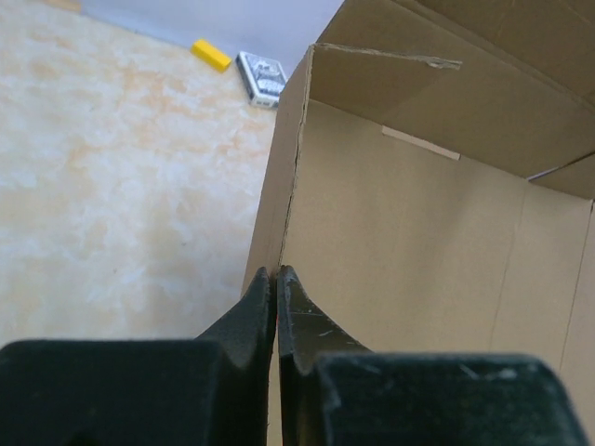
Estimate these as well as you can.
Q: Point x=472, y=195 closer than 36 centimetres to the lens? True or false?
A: True.
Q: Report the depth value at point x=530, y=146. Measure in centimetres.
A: The camera is separated from point x=530, y=146 by 23.1 centimetres.
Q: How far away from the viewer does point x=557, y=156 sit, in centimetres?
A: The distance between the lens and point x=557, y=156 is 23.8 centimetres.
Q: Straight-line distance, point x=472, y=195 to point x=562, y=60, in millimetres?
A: Point x=472, y=195 and point x=562, y=60 are 90 millimetres apart.
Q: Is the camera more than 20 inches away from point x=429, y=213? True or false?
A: False.
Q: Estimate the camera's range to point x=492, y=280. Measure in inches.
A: The depth of point x=492, y=280 is 9.8 inches.
